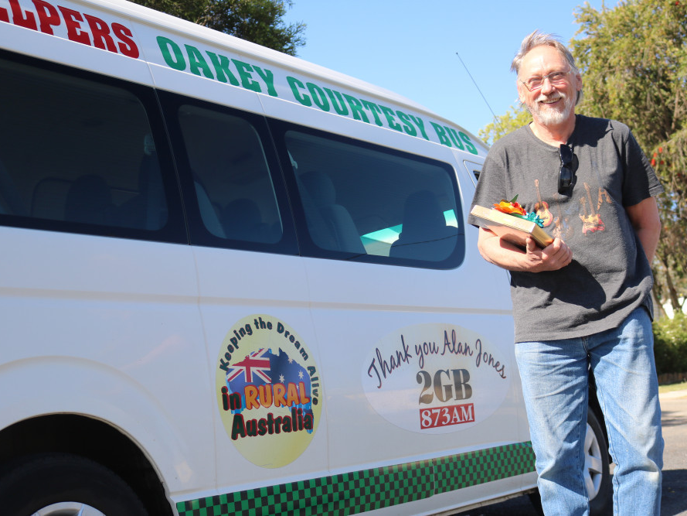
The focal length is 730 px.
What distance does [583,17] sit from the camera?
565 inches

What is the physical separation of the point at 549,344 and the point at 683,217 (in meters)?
13.6

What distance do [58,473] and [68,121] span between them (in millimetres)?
1123

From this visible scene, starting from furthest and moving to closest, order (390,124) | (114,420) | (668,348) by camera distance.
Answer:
(668,348)
(390,124)
(114,420)

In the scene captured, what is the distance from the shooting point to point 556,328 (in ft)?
7.77

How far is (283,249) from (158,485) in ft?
3.30

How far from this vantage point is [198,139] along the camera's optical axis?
9.23ft

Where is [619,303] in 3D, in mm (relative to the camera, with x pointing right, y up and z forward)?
(874, -144, 2314)

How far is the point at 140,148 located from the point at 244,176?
48cm

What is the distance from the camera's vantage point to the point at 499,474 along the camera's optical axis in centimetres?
374

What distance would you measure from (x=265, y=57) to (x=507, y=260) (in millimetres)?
1562

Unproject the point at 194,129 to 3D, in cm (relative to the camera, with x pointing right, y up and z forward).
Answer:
(-57, 49, 281)

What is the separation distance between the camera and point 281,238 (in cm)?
295

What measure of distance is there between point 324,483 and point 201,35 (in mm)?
1874

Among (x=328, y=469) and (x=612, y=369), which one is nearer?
(x=612, y=369)

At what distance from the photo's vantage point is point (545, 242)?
2187mm

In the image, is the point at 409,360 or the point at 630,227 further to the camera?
the point at 409,360

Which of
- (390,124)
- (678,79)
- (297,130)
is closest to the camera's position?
(297,130)

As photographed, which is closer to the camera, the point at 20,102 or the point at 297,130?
the point at 20,102

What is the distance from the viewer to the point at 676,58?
42.9 feet

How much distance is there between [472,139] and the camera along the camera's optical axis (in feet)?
15.1

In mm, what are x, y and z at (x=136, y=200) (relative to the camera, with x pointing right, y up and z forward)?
(-715, 197, 2522)

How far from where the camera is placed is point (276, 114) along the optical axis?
314 centimetres
